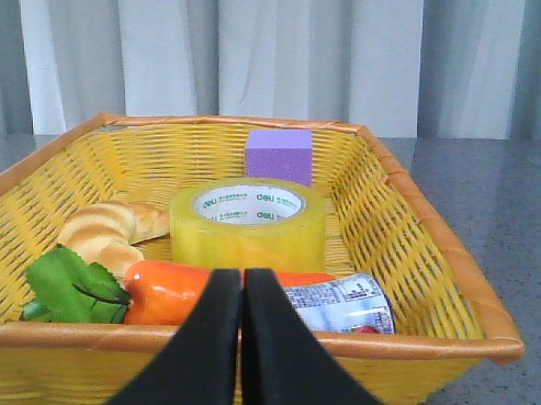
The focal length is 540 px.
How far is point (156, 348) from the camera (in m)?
0.200
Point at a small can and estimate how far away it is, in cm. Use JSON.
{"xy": [350, 304], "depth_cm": 26.3}
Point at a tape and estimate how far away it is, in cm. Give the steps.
Pixel: (212, 233)
Opposite edges: (170, 219), (324, 226)
Span in pixels = sqrt((324 - 170)^2 + (226 - 219)^2) = 154 px
Real span: about 10.2 cm
Depth = focal length * real span / span in pixels = 540 * 10.2 / 154 = 35.8 cm
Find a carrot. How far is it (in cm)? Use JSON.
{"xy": [165, 288], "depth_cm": 27.3}
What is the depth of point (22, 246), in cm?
35.8
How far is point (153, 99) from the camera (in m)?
0.701
